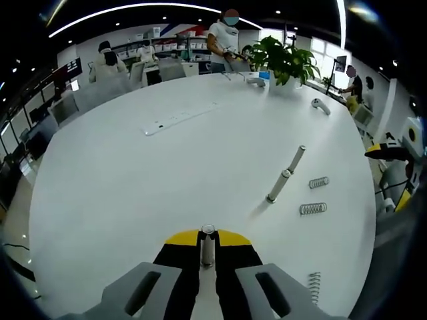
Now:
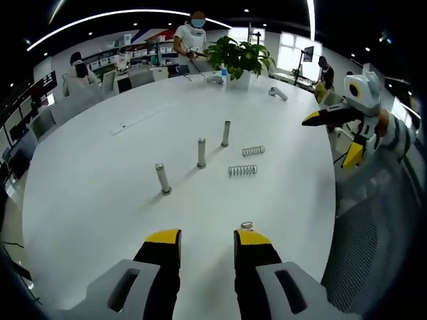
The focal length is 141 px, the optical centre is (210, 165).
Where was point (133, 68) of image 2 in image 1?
[163, 61]
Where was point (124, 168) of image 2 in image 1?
[165, 190]
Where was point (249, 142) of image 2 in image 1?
[312, 169]
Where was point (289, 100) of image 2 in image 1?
[331, 114]
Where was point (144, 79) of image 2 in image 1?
[175, 73]
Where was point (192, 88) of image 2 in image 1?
[232, 89]
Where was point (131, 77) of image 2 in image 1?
[161, 69]
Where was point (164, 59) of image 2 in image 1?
[194, 54]
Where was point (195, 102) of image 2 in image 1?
[243, 106]
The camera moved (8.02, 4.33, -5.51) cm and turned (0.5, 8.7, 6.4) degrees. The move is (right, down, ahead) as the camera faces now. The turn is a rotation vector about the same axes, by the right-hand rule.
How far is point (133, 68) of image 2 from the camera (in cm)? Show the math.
Match in image 1: (163, 61)
Lens distortion: too large to triangulate
Depth: about 162.4 cm
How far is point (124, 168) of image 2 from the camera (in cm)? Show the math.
Match in image 1: (165, 190)
Lens distortion: too large to triangulate
Depth: about 24.6 cm
